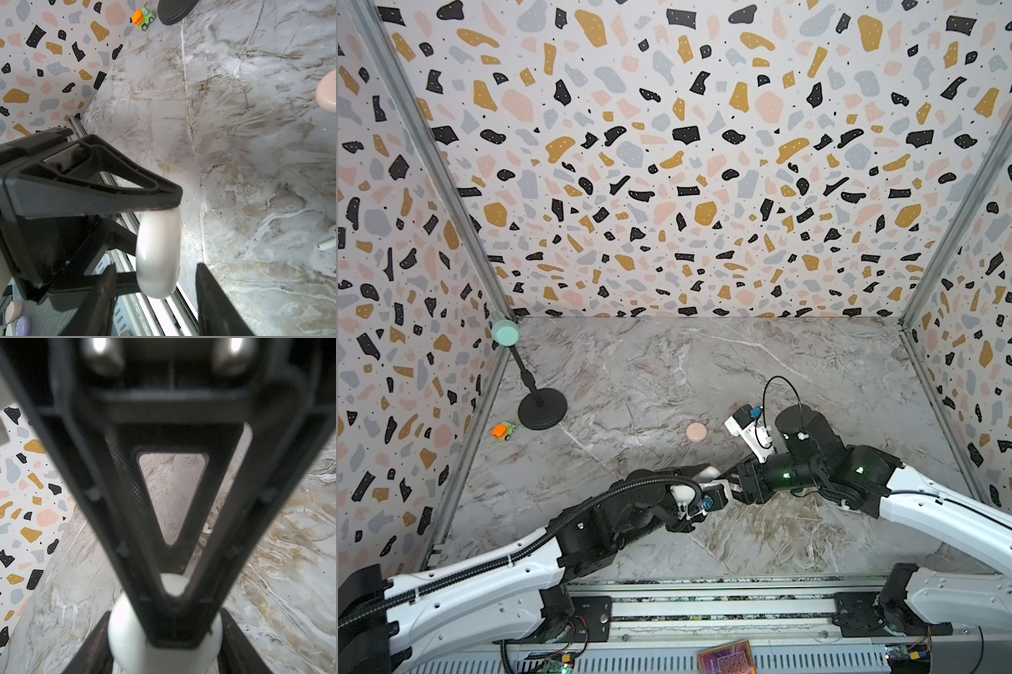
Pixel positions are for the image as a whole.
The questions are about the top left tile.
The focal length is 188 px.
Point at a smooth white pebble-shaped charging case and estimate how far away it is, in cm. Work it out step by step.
Location: (158, 250)
Endpoints: (135, 251), (180, 253)
Size in pixels = √((180 − 135)² + (253 − 251)²) = 45 px
Actual size ≈ 2.2 cm
Distance from the camera = focal length × actual size / size in pixels = 188 × 2.2 / 45 = 9.2 cm
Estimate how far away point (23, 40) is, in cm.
47.7
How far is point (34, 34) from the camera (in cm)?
48.2
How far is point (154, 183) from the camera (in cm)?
10.6
